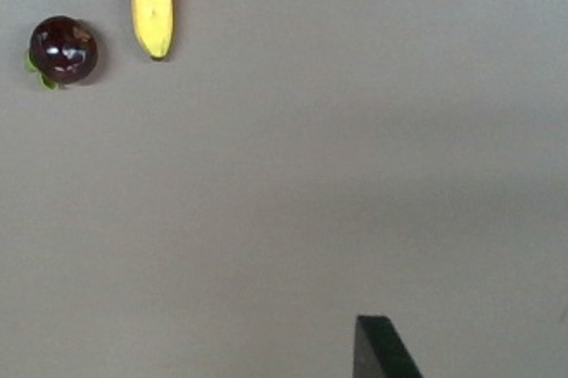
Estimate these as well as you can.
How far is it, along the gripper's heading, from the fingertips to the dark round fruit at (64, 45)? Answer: Close to 42.4 cm.
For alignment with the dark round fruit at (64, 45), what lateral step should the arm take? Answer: Maybe 10.7 cm to the left.
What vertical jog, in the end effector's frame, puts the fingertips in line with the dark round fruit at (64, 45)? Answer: Go 7.0 cm up.
